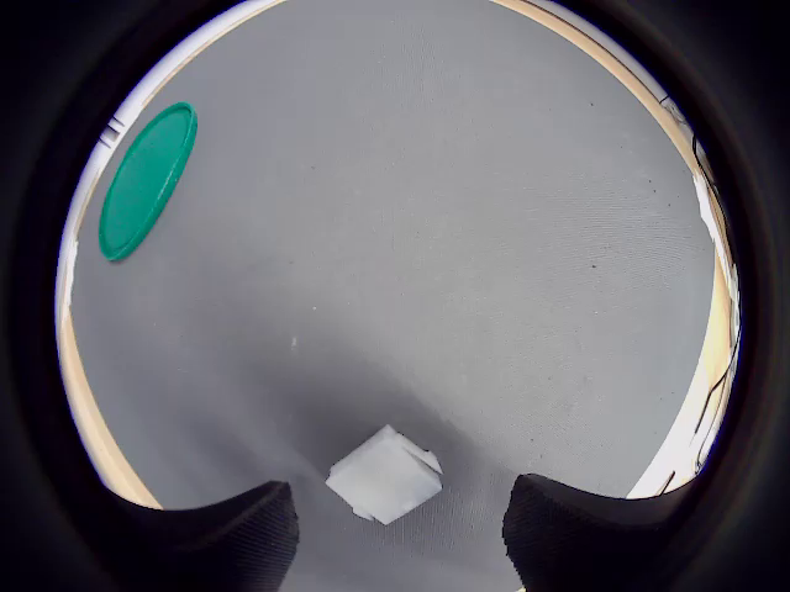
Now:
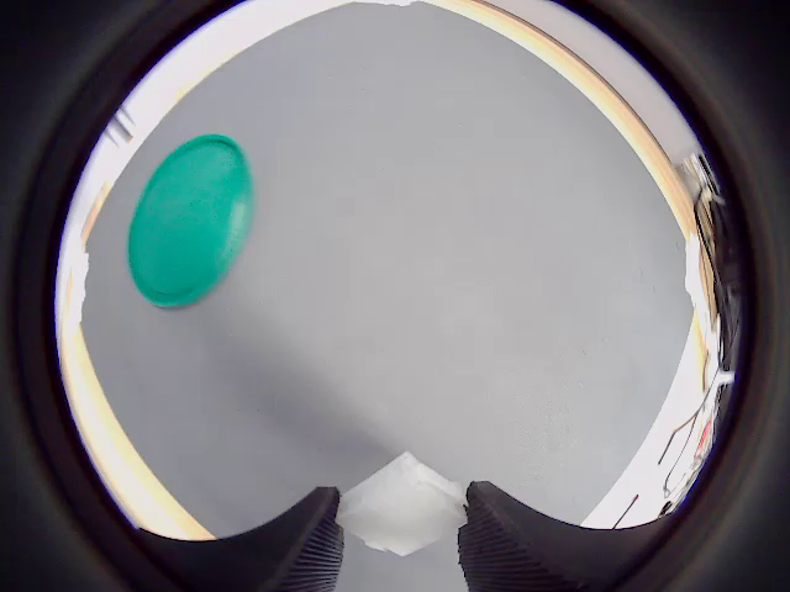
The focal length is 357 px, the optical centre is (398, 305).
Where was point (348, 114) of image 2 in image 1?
[287, 54]
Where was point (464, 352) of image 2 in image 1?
[414, 258]
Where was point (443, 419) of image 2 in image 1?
[392, 359]
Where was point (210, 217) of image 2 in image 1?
[158, 167]
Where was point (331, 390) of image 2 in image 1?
[247, 320]
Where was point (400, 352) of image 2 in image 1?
[326, 263]
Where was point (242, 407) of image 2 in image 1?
[169, 352]
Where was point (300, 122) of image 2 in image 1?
[244, 72]
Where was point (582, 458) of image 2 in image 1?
[611, 424]
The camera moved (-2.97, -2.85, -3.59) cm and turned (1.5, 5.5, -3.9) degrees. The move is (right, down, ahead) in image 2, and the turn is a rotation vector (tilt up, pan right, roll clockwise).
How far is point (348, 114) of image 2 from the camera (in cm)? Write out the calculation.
In image 1: (287, 54)
Lens distortion: too large to triangulate
Depth by eye ≈ 13.5 cm
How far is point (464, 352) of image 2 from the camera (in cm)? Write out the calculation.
In image 1: (414, 258)
Lens distortion: small
With the camera's turn undone = (414, 258) rotated by (-1.5, -5.5, 3.9) degrees = (383, 268)
Parallax in y = 268 - 352 = -84 px
Pixels from centre = 268 - 305 = -37 px
Depth = (focal length × move down - pixels from centre × move ahead) / parallax = (357 × (-2.85) - (-37) × (-3.59)) / (-84) = (-1017.45 - 132.83) / (-84) = -1150.28 / (-84) = 13.7 cm
